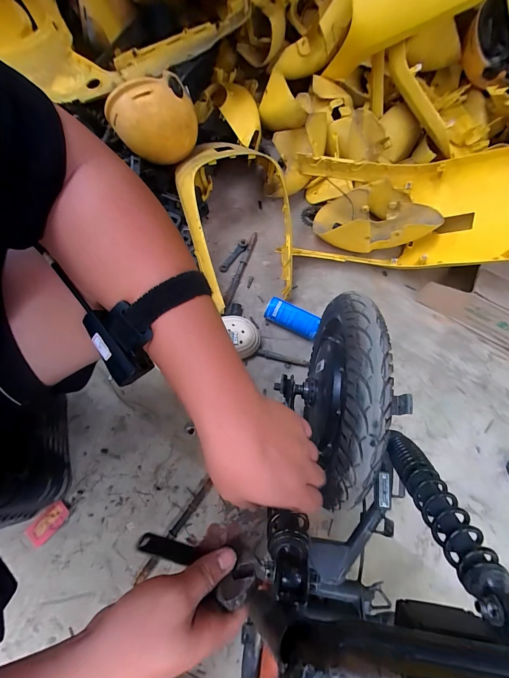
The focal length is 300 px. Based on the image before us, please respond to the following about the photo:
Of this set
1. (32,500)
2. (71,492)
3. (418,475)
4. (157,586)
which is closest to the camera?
(157,586)

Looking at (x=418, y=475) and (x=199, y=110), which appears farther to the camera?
(x=199, y=110)

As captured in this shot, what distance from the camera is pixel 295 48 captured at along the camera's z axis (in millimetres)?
952

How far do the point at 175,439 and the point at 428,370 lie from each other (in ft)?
2.225

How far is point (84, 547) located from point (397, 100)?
5.414ft

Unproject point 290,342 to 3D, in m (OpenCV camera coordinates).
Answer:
(0.098, 0.009, 0.828)

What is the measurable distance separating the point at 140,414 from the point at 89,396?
0.143 metres

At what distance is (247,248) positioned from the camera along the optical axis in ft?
2.908

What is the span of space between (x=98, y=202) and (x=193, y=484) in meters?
0.644

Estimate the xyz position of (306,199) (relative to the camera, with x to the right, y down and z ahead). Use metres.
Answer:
(0.175, -0.464, 1.005)

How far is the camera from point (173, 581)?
24.4 cm

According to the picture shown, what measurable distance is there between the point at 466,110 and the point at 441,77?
0.170 metres

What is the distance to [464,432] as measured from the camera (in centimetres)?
76.0

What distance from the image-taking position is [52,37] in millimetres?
882

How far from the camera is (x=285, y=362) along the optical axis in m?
0.789

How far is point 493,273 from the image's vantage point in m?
0.874

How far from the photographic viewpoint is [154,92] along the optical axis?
26.96 inches

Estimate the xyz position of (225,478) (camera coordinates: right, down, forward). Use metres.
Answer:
(-0.023, 0.112, 0.242)

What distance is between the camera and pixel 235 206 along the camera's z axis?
37.86 inches

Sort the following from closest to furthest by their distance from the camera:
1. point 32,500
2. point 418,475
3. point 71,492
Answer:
point 418,475, point 32,500, point 71,492

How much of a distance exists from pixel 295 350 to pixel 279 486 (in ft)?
1.927

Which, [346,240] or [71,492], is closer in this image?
[71,492]

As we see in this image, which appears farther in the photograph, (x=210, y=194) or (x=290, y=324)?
(x=210, y=194)
